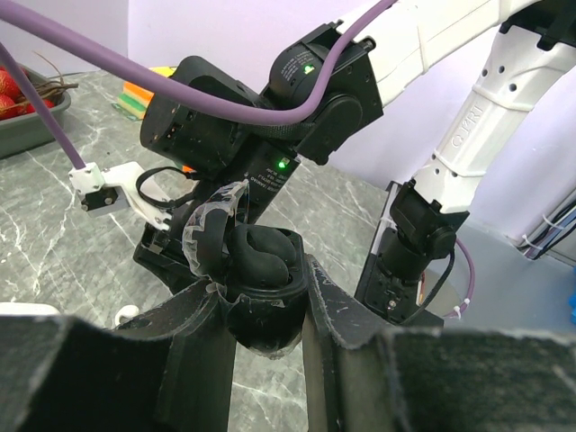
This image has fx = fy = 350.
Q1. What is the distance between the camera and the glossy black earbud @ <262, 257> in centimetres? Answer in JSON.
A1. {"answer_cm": 9.8}

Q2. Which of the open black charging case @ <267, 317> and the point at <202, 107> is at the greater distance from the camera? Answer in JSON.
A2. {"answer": "point at <202, 107>"}

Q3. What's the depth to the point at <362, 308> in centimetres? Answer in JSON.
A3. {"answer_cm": 9.0}

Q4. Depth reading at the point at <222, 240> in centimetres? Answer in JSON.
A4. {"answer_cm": 9.4}

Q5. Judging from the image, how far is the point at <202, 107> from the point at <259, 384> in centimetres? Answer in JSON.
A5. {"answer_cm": 29.2}

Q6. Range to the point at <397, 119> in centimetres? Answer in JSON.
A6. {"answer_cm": 70.4}

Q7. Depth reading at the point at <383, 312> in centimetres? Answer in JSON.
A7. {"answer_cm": 46.0}

